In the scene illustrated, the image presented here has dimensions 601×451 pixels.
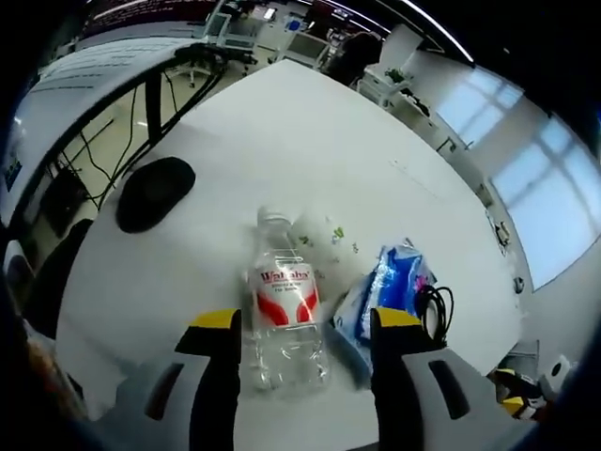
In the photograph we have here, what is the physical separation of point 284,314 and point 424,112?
3822 millimetres

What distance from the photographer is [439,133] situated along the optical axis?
104.25 inches

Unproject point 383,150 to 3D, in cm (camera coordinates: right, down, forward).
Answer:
(21.7, -20.3, 49.8)

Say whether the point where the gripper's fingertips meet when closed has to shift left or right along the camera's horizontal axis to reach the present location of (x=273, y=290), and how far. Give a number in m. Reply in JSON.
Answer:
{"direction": "left", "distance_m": 0.021}

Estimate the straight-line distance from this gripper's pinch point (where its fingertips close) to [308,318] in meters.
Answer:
0.02

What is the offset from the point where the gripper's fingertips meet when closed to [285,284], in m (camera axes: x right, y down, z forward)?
(-0.012, -0.007, 0.014)

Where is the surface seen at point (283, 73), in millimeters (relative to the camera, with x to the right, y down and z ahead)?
(-80, -522, 544)

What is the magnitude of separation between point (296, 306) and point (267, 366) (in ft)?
0.23

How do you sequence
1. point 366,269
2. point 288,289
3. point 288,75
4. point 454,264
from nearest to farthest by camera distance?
point 288,289, point 366,269, point 454,264, point 288,75

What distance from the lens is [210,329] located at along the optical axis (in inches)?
3.12

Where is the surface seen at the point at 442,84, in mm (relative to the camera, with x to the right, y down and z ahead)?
(3184, -3249, 2900)

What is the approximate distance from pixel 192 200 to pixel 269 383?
0.20 m

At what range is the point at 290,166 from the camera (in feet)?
0.96

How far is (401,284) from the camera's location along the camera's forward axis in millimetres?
223

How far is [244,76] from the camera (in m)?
2.09

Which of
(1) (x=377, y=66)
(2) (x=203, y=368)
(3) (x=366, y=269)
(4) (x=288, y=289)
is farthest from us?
(1) (x=377, y=66)

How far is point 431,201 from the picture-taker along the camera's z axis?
19.11 inches

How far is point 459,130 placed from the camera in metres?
2.52

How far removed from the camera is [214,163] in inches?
9.15

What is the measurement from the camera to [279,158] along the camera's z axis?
0.29 meters

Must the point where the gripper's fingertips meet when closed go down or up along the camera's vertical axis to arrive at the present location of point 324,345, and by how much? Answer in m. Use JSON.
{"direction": "down", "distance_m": 0.074}

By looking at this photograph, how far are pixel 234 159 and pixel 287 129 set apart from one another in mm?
145

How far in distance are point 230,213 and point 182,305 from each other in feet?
0.36

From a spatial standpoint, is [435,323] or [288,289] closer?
[288,289]

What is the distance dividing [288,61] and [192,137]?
784mm

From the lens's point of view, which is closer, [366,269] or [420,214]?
[366,269]

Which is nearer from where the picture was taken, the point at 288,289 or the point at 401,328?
the point at 401,328
